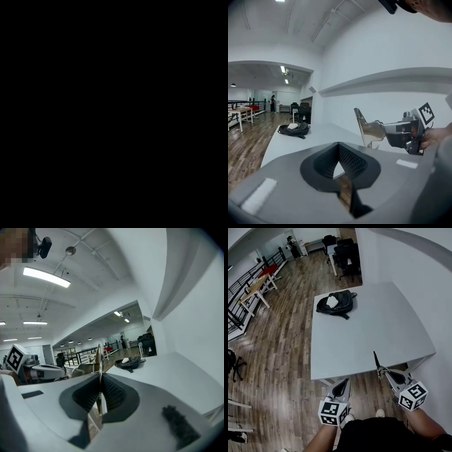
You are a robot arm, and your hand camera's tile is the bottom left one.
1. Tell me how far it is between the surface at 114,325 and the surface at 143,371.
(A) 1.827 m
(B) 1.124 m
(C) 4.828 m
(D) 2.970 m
C
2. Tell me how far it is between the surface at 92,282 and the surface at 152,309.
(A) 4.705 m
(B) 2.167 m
B
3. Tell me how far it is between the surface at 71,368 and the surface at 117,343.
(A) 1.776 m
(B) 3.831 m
B
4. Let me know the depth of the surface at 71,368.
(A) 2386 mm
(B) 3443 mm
B
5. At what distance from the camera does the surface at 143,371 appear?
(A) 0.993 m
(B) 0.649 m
B
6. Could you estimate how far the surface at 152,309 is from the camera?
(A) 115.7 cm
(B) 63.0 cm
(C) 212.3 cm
A
